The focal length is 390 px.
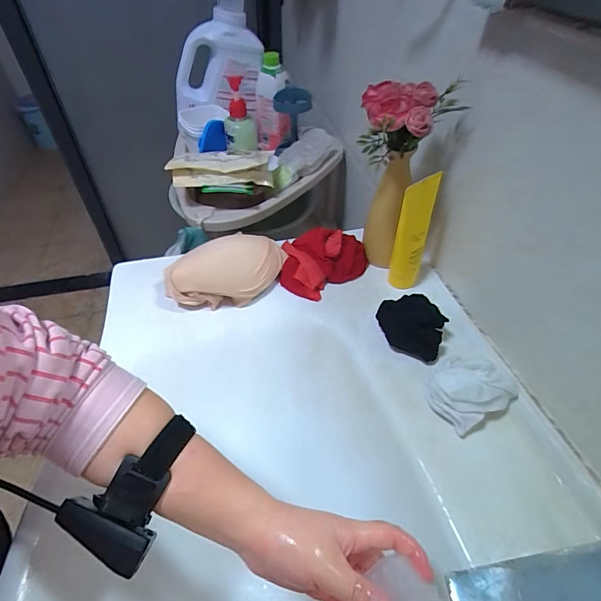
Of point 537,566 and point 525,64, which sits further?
point 525,64

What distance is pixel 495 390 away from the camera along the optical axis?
376mm

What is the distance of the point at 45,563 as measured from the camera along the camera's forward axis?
0.32 metres

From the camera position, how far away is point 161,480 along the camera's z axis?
10.67 inches

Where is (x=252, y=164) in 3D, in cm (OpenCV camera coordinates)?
(-7.9, -22.5, 64.1)

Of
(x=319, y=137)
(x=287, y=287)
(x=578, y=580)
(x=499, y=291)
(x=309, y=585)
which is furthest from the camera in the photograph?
(x=319, y=137)

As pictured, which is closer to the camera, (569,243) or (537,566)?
(537,566)

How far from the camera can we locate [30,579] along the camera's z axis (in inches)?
12.32

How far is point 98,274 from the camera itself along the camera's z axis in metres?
1.89

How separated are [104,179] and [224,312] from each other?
1.32m

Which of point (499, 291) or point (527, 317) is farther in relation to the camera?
point (499, 291)

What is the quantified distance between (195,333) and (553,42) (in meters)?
0.46

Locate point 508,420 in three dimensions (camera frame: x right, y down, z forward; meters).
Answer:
(0.213, 0.123, 0.395)

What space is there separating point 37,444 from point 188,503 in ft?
0.36

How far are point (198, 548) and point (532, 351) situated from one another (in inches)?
15.82

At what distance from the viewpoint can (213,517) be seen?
0.28 m

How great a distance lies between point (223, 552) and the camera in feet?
1.37

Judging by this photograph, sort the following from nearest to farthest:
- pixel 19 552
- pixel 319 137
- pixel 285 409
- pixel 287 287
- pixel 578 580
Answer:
1. pixel 578 580
2. pixel 19 552
3. pixel 285 409
4. pixel 287 287
5. pixel 319 137

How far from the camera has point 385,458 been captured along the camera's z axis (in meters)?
0.41

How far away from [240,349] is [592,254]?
375 mm

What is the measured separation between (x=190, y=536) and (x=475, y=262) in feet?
1.46

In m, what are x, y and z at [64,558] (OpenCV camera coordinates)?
(-0.203, 0.222, 0.332)

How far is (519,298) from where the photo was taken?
1.298ft
